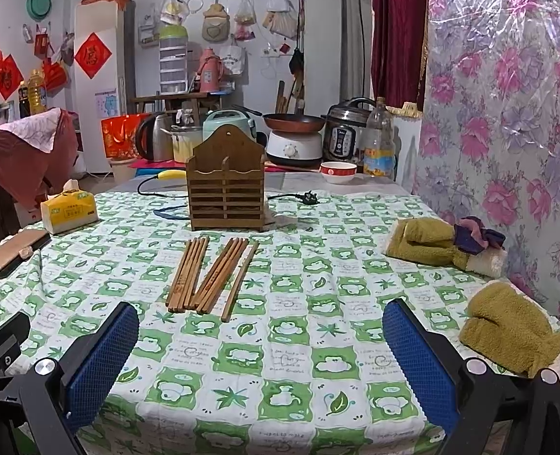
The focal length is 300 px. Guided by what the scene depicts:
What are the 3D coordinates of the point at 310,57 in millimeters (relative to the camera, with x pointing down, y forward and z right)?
(-1402, 2182, 270)

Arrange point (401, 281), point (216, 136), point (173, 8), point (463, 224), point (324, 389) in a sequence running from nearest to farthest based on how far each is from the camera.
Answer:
point (324, 389)
point (401, 281)
point (463, 224)
point (216, 136)
point (173, 8)

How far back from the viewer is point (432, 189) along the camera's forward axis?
0.815 meters

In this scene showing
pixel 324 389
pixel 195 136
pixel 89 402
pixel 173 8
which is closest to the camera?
pixel 89 402

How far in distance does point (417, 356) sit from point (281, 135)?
1.097 meters

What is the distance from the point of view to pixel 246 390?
0.227 m

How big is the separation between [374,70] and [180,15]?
2062mm

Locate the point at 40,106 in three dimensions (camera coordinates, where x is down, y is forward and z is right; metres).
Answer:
(-0.804, 1.398, -1.599)

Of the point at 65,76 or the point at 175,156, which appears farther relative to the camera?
the point at 65,76

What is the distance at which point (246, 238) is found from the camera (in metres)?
0.533

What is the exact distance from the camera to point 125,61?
7.098 ft

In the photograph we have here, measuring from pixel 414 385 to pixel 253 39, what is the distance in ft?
9.109

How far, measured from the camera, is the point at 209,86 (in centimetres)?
213.0

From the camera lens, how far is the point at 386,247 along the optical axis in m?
0.484

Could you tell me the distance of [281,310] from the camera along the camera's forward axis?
0.340 m

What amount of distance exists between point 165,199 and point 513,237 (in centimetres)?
82.8

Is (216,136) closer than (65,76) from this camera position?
Yes

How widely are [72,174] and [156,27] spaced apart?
1.637 meters

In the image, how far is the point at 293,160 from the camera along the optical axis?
3.647 feet

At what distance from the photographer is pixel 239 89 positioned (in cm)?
247.5

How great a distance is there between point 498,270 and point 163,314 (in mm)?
482

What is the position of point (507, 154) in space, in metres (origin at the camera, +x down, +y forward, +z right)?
(-0.138, 0.453, 0.454)

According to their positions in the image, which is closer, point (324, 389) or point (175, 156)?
point (324, 389)
